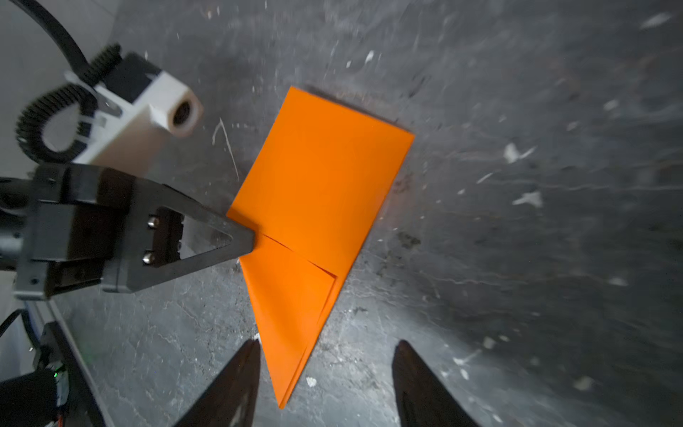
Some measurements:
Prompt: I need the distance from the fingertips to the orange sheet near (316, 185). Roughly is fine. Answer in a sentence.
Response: The fingertips are 11 centimetres from the orange sheet.

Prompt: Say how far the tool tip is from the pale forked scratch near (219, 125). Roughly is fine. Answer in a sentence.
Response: The fingertips are 22 centimetres from the pale forked scratch near (219, 125).

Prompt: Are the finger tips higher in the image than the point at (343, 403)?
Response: Yes.

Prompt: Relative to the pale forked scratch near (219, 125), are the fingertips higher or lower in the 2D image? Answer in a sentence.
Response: The fingertips are lower in the 2D image.

